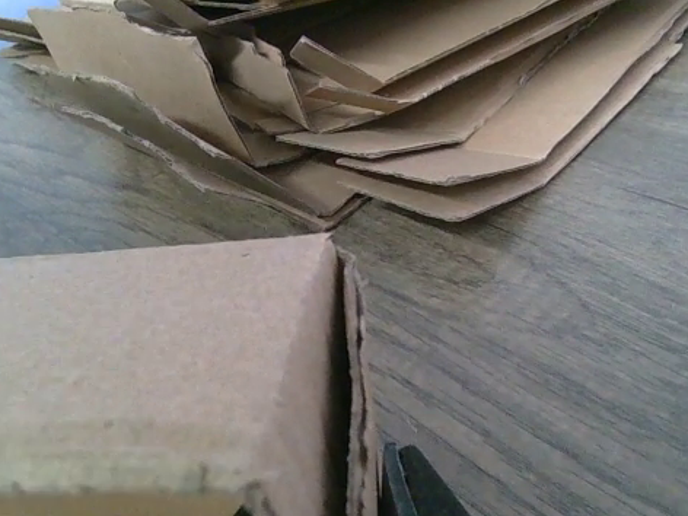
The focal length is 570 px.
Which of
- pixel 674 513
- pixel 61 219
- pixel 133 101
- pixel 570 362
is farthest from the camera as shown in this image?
pixel 61 219

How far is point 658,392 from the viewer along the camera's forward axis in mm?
151

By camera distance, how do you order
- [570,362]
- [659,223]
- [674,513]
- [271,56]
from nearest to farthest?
[674,513] < [570,362] < [659,223] < [271,56]

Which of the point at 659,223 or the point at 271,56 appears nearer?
the point at 659,223

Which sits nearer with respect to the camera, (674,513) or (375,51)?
(674,513)

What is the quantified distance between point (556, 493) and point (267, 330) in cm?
10.8

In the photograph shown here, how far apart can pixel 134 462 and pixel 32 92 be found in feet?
1.615

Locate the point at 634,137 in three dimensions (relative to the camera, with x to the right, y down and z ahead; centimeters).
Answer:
(12.3, -5.1, 24.0)

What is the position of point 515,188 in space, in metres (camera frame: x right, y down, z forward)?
(0.064, -0.026, 0.214)

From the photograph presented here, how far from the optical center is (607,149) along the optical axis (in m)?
0.238

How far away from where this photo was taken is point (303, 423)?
57mm

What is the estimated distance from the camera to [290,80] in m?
0.236

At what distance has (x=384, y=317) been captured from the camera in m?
0.192

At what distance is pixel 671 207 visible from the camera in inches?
8.01

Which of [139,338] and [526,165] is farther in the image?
[526,165]

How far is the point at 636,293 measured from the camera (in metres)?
0.177

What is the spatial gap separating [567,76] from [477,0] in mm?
87

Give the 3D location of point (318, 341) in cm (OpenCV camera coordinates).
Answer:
(-0.3, 1.0, 6.7)

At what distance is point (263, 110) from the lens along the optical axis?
28.5cm

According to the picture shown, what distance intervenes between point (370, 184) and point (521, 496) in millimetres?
123

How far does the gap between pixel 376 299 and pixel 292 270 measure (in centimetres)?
12.8

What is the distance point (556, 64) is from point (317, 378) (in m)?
0.270

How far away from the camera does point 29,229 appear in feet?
0.944
